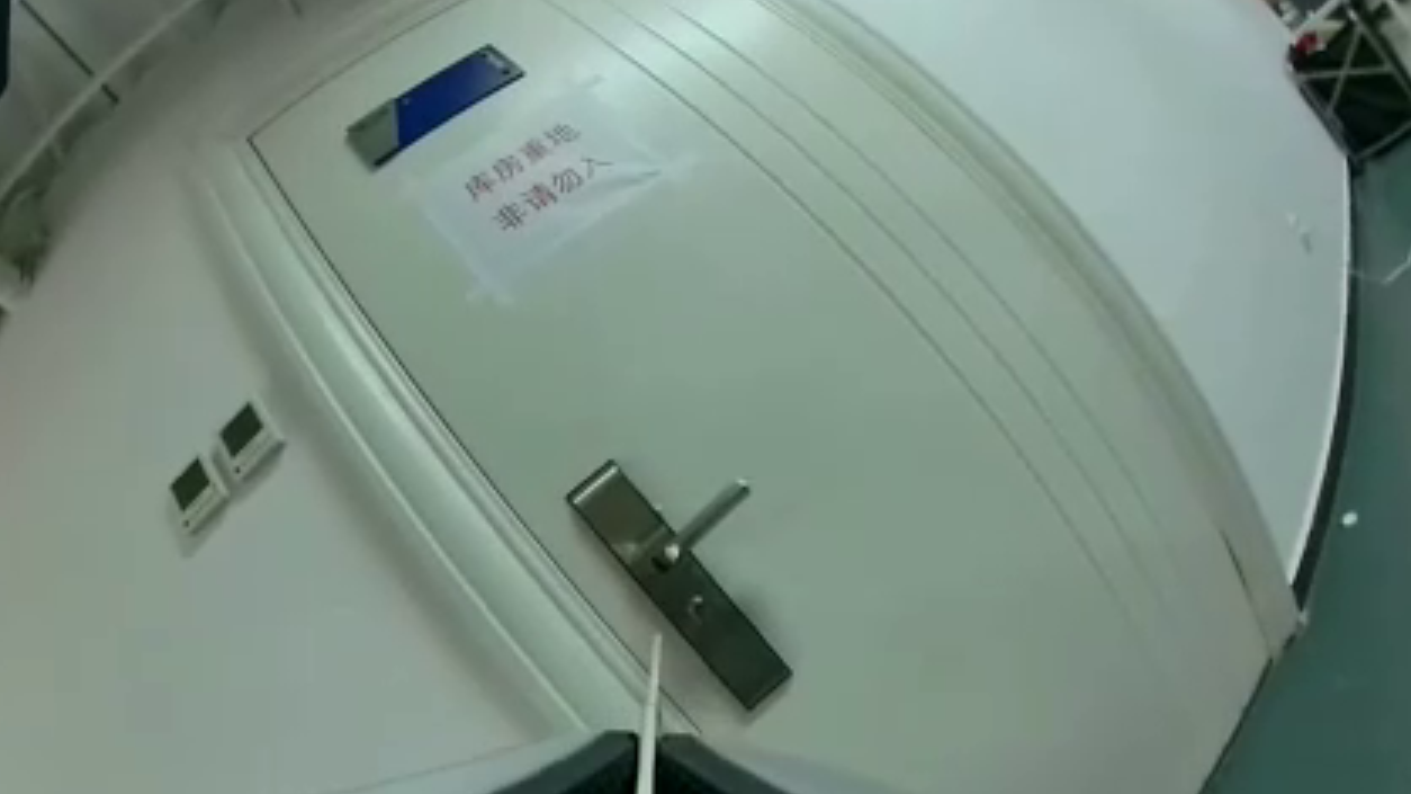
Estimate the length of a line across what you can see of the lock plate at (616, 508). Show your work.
Actual span ≈ 32.8 cm
Edge pixels: (588, 477), (770, 694)
Span in pixels = sqrt((770 - 588)^2 + (694 - 477)^2) = 283 px
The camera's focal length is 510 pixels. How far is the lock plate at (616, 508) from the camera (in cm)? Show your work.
Depth = focal length * actual span / span in pixels = 510 * 32.8 / 283 = 59.1 cm
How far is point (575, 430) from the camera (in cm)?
59.5
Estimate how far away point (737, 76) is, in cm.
68.2
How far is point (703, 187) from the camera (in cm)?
64.8
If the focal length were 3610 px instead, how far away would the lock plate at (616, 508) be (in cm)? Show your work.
Depth = focal length * actual span / span in pixels = 3610 * 32.8 / 283 = 418.4 cm
